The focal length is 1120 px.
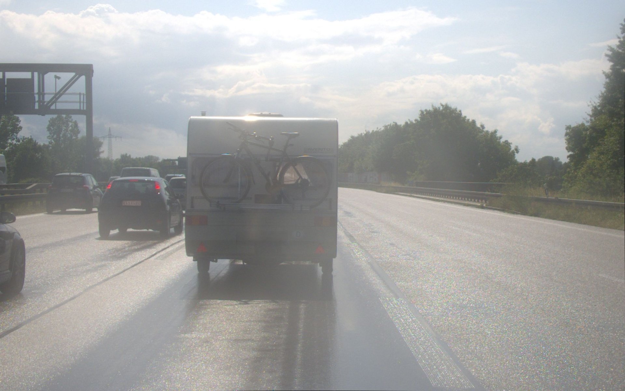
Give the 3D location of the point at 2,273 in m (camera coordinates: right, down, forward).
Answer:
(-3.51, 0.92, 12.73)

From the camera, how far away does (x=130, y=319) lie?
38.8 ft

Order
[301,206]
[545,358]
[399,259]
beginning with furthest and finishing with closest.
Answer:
[399,259] > [301,206] > [545,358]

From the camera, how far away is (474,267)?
61.3 feet

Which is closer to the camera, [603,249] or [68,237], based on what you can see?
[603,249]

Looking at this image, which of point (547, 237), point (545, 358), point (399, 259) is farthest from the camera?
point (547, 237)

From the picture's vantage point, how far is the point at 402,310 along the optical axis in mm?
12752

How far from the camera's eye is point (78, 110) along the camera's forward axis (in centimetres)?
6507

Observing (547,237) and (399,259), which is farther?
(547,237)

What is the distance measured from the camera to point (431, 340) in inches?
411

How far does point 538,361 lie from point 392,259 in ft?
36.5

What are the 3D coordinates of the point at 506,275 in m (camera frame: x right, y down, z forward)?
(3.05, 1.30, 17.38)

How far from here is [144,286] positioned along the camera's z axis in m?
15.3

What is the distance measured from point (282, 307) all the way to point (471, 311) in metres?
2.15

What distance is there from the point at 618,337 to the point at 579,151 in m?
61.1

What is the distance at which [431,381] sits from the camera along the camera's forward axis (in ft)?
27.8

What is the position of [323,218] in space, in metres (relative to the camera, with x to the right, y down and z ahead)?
(0.18, 0.37, 15.38)

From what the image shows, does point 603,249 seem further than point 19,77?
No

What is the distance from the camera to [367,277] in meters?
16.5

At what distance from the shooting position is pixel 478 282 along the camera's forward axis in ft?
53.1

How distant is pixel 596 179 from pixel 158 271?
4213 centimetres

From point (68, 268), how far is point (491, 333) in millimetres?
8410

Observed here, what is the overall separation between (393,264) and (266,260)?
13.4 ft
